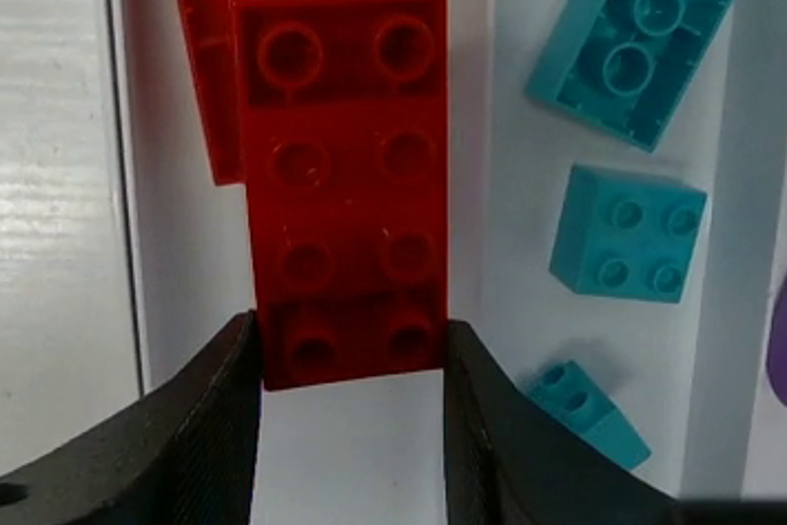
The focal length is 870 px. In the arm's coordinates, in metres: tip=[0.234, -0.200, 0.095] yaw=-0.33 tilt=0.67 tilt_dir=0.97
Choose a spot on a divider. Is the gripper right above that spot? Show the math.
Divider: at (484, 91)
Where the gripper would land: (352, 332)
Offset right in the picture ≈ 0.041 m
Offset up in the picture ≈ 0.035 m
Picture right, in the arm's axes = (cos(yaw), sin(yaw)) = (cos(-0.33), sin(-0.33)) = (0.946, -0.324)
Picture up, in the arm's axes = (-sin(yaw), cos(yaw)) = (0.324, 0.946)
Move = offset right × picture right + offset up × picture up = 0.041 × (0.946, -0.324) + 0.035 × (0.324, 0.946) = (0.050, 0.020) m
Goal = tip + move = (0.234, -0.200) + (0.050, 0.020) = (0.284, -0.180) m
Length of the move = √(0.050² + 0.020²) = 0.054 m
Lined up (within 0.02 m)? 0.054 ≥ 0.02, so no
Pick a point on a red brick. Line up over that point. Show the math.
Red brick: at (346, 191)
Where the gripper would land: (352, 332)
Offset right in the picture ≈ -0.003 m
Offset up in the picture ≈ 0.027 m
Picture right, in the arm's axes = (cos(yaw), sin(yaw)) = (cos(-0.33), sin(-0.33)) = (0.946, -0.324)
Picture up, in the arm's axes = (-sin(yaw), cos(yaw)) = (0.324, 0.946)
Move = offset right × picture right + offset up × picture up = -0.003 × (0.946, -0.324) + 0.027 × (0.324, 0.946) = (0.006, 0.027) m
Goal = tip + move = (0.234, -0.200) + (0.006, 0.027) = (0.240, -0.173) m
Length of the move = √(0.006² + 0.027²) = 0.028 m
Lined up to begin with (within 0.02 m)? 0.028 ≥ 0.02, so no
